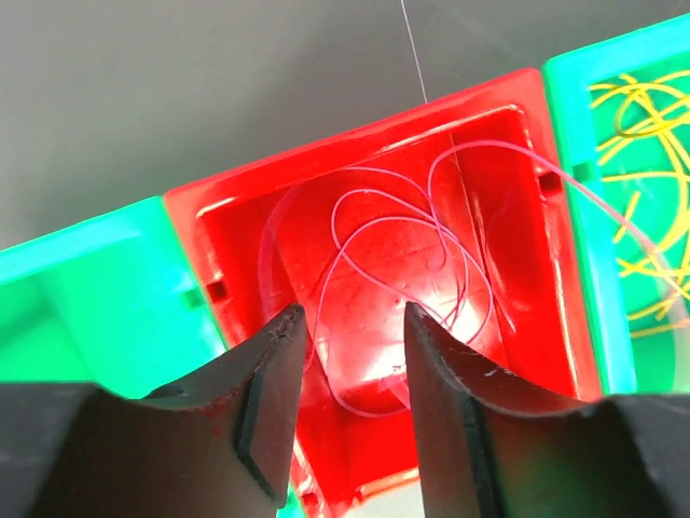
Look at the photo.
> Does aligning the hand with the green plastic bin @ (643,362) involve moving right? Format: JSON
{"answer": true}
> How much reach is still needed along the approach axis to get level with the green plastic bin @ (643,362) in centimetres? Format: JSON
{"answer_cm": 1.8}
